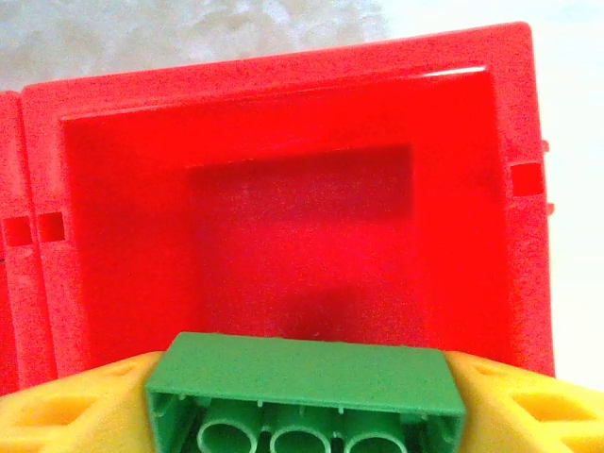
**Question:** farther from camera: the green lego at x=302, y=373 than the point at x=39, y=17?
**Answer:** No.

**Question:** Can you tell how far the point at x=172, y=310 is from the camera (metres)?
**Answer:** 0.137

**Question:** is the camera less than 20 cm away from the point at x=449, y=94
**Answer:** Yes.

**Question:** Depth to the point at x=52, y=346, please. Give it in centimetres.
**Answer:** 9.1

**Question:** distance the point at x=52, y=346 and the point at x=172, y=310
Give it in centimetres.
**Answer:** 4.8

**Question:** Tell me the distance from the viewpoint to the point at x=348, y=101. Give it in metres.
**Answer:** 0.092

